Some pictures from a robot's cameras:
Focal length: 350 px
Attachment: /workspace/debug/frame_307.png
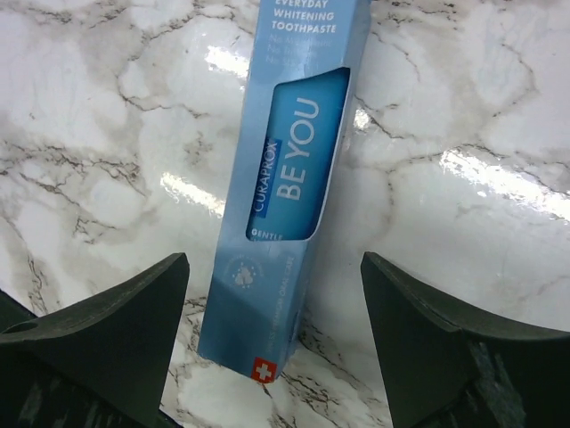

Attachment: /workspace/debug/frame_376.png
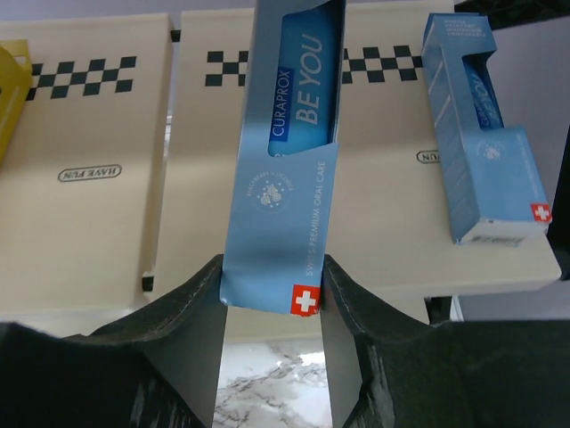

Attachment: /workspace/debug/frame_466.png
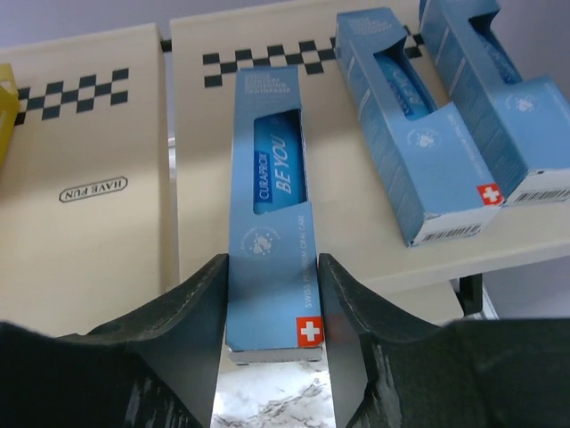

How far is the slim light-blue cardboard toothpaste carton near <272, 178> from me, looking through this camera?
16.8 centimetres
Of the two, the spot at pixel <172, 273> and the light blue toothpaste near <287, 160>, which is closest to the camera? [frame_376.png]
The light blue toothpaste near <287, 160>
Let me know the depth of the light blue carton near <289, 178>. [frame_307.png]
12.7 centimetres
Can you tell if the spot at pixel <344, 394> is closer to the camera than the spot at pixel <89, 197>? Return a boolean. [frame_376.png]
True
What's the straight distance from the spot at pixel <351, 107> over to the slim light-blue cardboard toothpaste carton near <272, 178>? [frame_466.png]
9.6 centimetres
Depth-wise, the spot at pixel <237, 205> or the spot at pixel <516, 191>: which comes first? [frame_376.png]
The spot at pixel <237, 205>
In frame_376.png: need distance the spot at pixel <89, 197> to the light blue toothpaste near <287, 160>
15.3 centimetres
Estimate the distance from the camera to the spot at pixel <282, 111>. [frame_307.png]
12.6 centimetres
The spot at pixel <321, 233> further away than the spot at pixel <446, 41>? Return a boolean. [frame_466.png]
False
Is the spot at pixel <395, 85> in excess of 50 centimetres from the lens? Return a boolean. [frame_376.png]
False
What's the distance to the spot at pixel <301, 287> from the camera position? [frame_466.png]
13.6 centimetres
